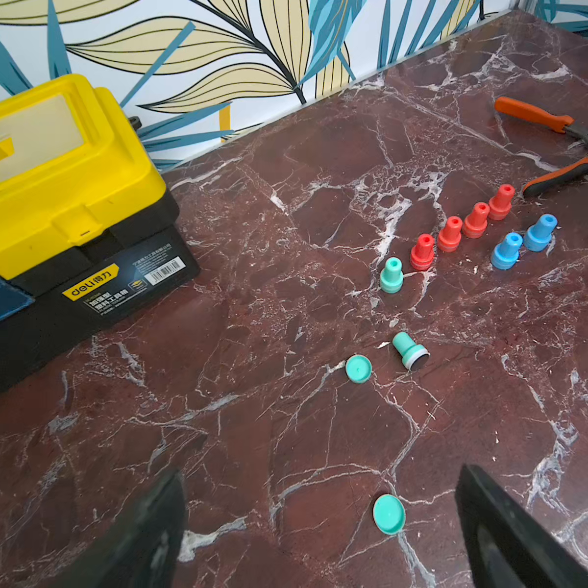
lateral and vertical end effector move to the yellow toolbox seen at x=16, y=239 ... left: 23.9 centimeters, up: 0.6 centimeters
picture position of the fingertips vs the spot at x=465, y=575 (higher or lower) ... higher
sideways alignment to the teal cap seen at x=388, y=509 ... right: 5.8 centimeters
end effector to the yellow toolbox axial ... 18.6 centimeters
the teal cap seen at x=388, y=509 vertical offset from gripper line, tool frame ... down: 19.5 centimeters
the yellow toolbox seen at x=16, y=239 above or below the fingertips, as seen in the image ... above
